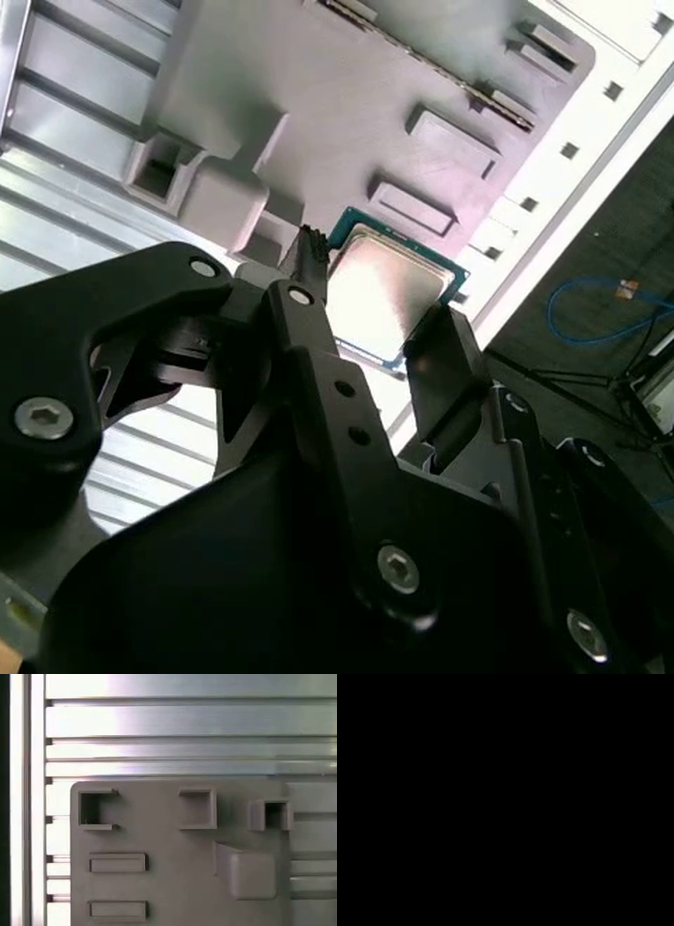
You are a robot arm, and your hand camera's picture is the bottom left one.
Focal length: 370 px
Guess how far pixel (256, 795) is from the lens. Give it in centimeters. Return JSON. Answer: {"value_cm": 37.6}
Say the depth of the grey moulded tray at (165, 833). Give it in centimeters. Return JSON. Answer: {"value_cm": 37.1}
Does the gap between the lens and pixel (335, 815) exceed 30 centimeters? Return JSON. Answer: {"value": true}
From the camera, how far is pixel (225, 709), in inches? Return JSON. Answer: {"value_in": 15.2}
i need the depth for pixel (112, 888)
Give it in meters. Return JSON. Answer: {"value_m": 0.367}
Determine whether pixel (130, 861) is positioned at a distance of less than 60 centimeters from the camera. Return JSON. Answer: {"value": true}
